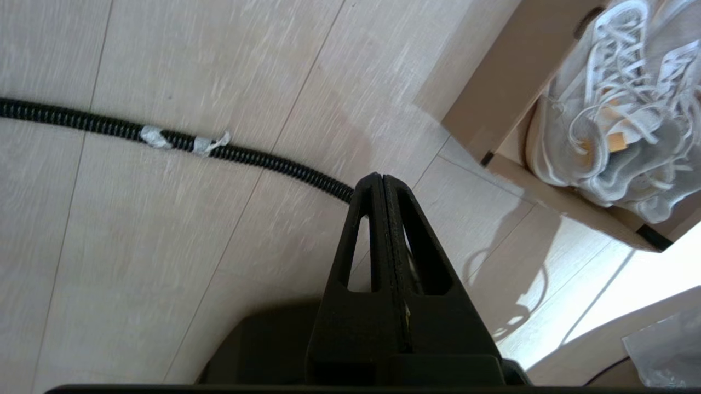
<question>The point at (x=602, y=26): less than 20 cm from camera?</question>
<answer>no</answer>
